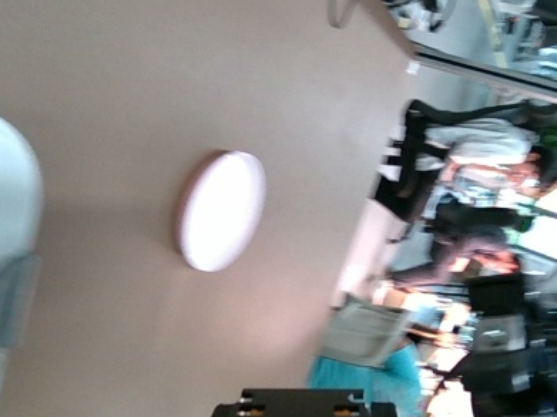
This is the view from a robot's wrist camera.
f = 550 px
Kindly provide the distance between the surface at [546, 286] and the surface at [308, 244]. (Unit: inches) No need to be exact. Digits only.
35
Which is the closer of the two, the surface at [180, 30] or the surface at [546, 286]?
surface at [546, 286]
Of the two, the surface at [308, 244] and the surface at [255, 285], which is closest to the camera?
surface at [255, 285]
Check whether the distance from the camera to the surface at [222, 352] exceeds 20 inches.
yes
